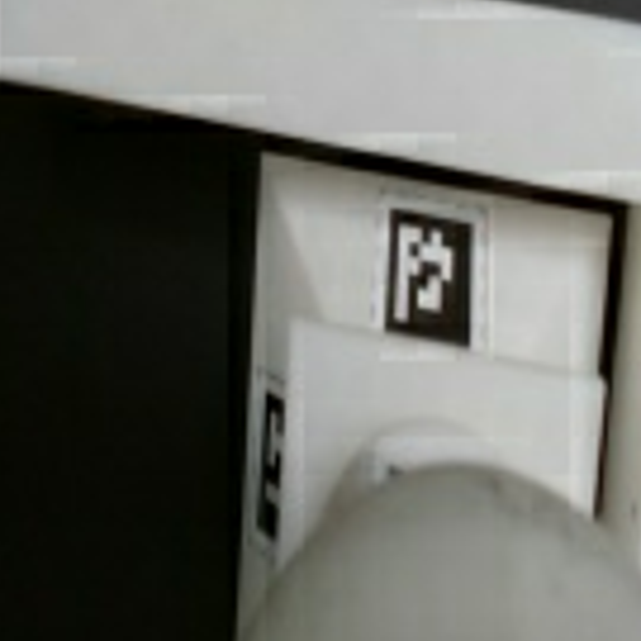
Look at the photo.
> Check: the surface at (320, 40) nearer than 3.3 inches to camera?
no
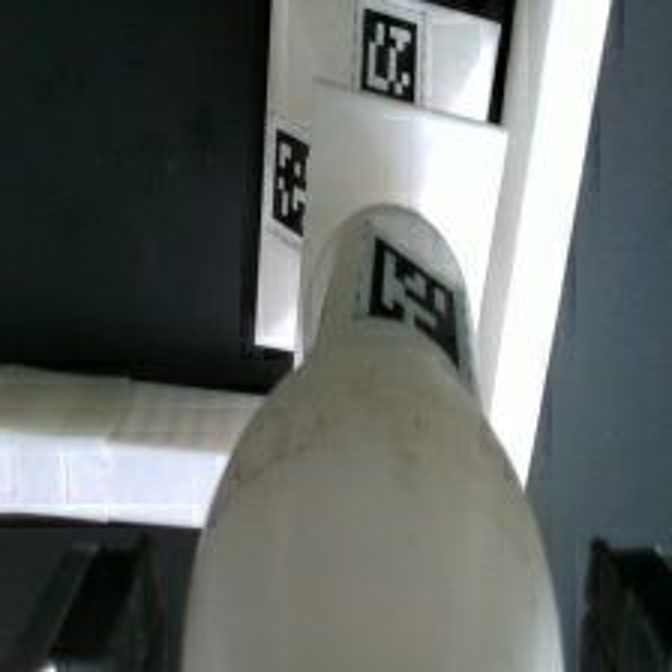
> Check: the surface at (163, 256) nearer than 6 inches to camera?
no
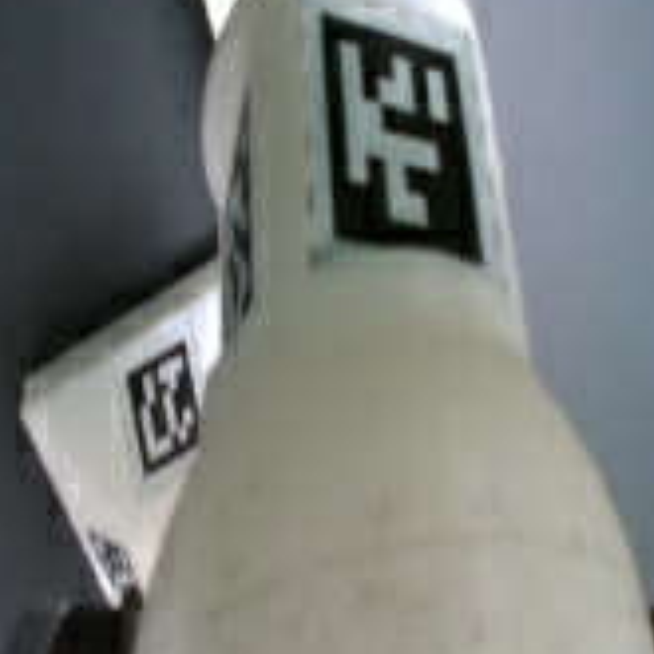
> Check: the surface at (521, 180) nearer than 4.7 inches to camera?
no
